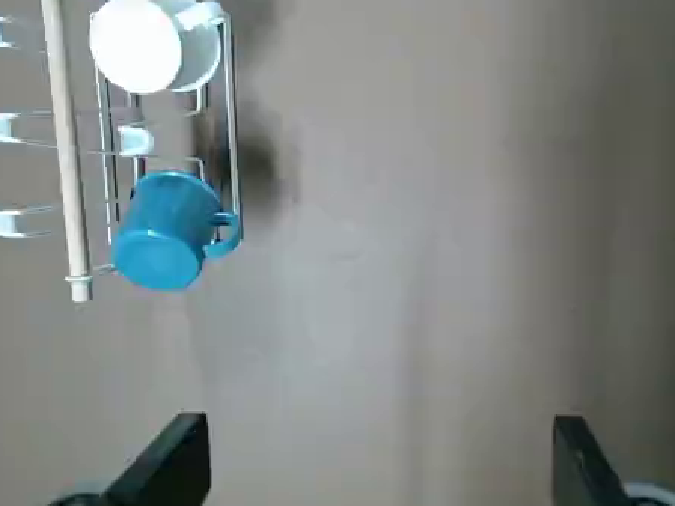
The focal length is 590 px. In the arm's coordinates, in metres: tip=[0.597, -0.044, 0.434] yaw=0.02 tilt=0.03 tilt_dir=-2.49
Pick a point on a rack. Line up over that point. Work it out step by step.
Rack: pixel (61, 122)
Going straight down, the gripper lands at: (425, 223)
Offset right in the picture ≈ -0.242 m
Offset up in the picture ≈ 0.094 m
Picture right, in the arm's axes = (cos(yaw), sin(yaw)) = (cos(0.02), sin(0.02)) = (1.000, 0.020)
Picture up, in the arm's axes = (-sin(yaw), cos(yaw)) = (-0.020, 1.000)
Move = offset right × picture right + offset up × picture up = -0.242 × (1.000, 0.020) + 0.094 × (-0.020, 1.000) = (-0.244, 0.089) m
New position = tip + move = (0.597, -0.044) + (-0.244, 0.089) = (0.353, 0.045) m
Distance to move = √((-0.244)² + 0.089²) = 0.260 m
Lined up to begin with (within 0.02 m)? 0.260 ≥ 0.02, so no
